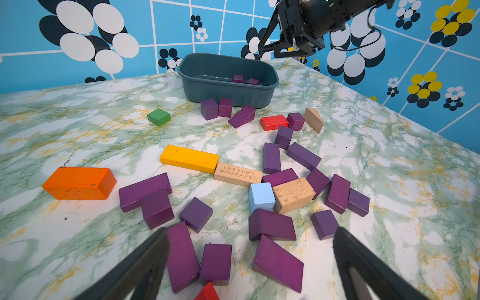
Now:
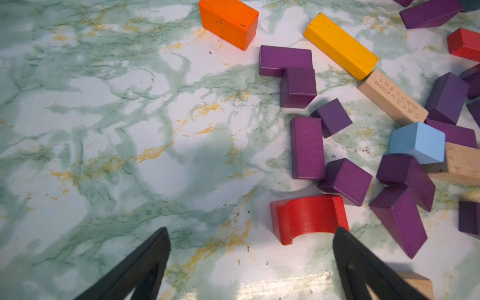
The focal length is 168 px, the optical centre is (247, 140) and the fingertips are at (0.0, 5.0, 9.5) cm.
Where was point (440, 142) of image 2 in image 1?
[269, 190]
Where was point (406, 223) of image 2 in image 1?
[276, 266]
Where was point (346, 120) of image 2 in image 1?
[207, 209]
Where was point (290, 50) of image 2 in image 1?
[147, 181]
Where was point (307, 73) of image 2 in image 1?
[160, 193]
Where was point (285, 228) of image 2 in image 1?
out of view
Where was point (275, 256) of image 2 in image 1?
out of view
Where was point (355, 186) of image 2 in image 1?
[220, 264]
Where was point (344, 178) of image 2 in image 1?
[208, 262]
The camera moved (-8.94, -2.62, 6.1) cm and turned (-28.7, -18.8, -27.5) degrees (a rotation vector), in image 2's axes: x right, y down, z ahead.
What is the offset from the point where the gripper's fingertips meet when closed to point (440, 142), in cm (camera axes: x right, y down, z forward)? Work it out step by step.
Same point in image 1: (269, 190)
Lens distortion: small
Corrected for the turn = (269, 190) rotated by (28.7, 18.8, 27.5) degrees = (319, 126)
Disparity in x = 319 - 440 = -121 px
Pixels from centre = 319 - 247 = 72 px
Depth = (focal length · move right - pixels from centre · move ahead) / disparity = (168 · (-8.94) - 72 · 6.1) / (-121) = (-1501.92 - 439.2) / (-121) = -1941.12 / (-121) = 16.0 cm
Right of the camera = (x - centre x) · depth / focal length = (440 - 247) · 16.0 / 168 = 18.4 cm
Down from the camera = (y - centre y) · depth / focal length = (142 - 140) · 16.0 / 168 = 0.2 cm
From the fingertips = (right, down, depth) - fingertips = (18.4, 0.2, 16.0) - (0.0, 5.0, 9.5) = (18.4, -4.8, 6.5) cm
Between the fingers? no
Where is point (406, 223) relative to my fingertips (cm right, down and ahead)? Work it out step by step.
Same point in image 1: (276, 266)
Lens distortion: small
Corrected for the turn = (276, 266) rotated by (28.7, 18.8, 27.5) degrees = (288, 181)
Disparity in x = 288 - 406 = -118 px
Pixels from centre = 288 - 247 = 41 px
Depth = (focal length · move right - pixels from centre · move ahead) / disparity = (168 · (-8.94) - 41 · 6.1) / (-118) = (-1501.92 - 250.1) / (-118) = -1752.02 / (-118) = 14.8 cm
Right of the camera ≈ 13.9 cm
Down from the camera ≈ 6.9 cm
From the fingertips = (right, down, depth) - fingertips = (13.9, 6.9, 14.8) - (0.0, 5.0, 9.5) = (13.9, 1.9, 5.3) cm
Between the fingers? no
